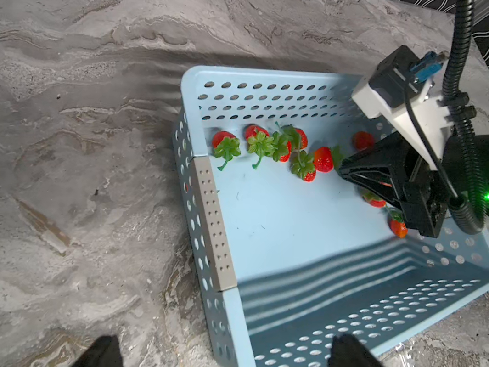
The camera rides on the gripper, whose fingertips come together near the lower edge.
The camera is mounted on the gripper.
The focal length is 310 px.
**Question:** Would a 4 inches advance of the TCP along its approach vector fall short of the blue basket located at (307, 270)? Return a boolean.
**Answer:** True

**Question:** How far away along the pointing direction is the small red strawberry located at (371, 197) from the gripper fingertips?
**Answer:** 9.9 inches.

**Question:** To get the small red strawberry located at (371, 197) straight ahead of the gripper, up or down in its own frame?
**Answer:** Move the gripper down.

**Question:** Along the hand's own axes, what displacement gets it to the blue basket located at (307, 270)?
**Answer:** It's 3.1 inches to the right, 4.9 inches down and 6.9 inches forward in the gripper's frame.

